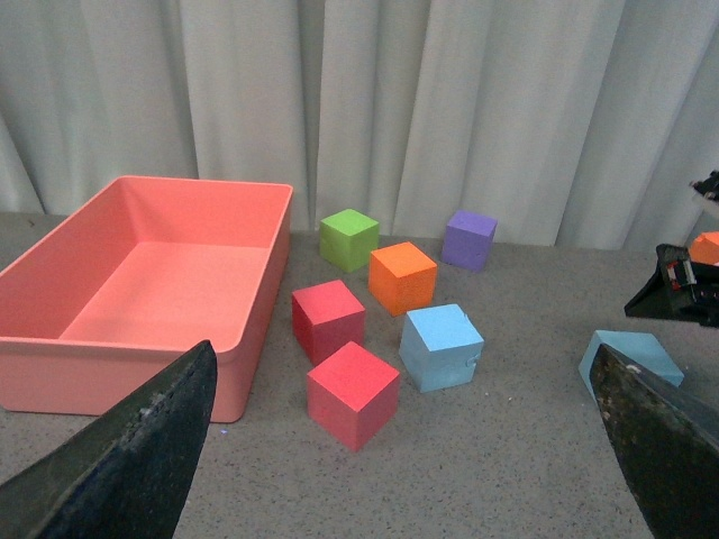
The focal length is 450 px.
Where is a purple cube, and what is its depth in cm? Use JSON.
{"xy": [470, 230], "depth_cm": 62.8}
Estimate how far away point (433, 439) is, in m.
0.408
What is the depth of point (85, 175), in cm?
70.9
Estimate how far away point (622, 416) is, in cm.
8.9
